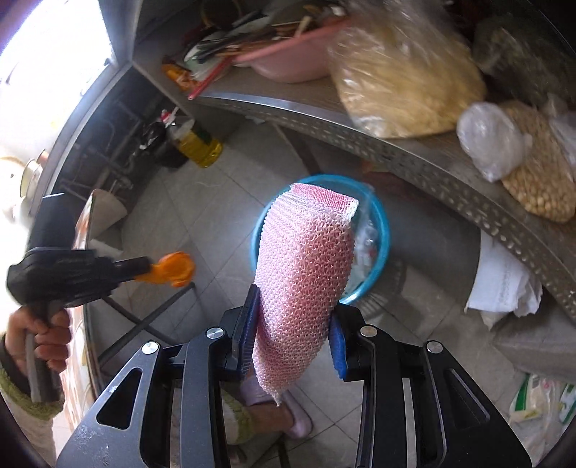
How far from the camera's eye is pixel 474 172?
0.502ft

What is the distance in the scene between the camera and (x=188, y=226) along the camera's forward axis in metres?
0.892

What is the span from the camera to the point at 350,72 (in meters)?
0.207

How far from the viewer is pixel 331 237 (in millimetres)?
84

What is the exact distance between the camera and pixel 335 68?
229 mm

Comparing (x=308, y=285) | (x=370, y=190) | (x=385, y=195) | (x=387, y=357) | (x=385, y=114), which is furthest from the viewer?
(x=385, y=195)

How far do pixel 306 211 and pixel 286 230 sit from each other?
11 mm

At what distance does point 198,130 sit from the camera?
2.867 ft

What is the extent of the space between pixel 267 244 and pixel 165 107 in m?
1.451

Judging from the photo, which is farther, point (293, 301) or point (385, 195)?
point (385, 195)

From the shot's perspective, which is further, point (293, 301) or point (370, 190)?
point (370, 190)

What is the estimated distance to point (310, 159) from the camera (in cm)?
60.6

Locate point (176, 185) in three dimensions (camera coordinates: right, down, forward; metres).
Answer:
(-0.647, -0.287, 1.078)

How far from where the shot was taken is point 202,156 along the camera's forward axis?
0.957m

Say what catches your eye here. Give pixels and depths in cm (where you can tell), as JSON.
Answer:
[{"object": "orange peel", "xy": [176, 268]}, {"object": "pink foam net sleeve", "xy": [306, 259]}, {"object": "pink basin", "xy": [288, 61], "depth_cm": 25.9}, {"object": "oil bottle", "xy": [198, 143], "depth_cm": 90.6}]

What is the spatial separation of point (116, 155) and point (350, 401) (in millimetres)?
1731

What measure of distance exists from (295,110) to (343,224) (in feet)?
0.926

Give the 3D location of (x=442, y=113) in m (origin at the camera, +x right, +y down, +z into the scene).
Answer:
(0.159, -0.133, 0.169)
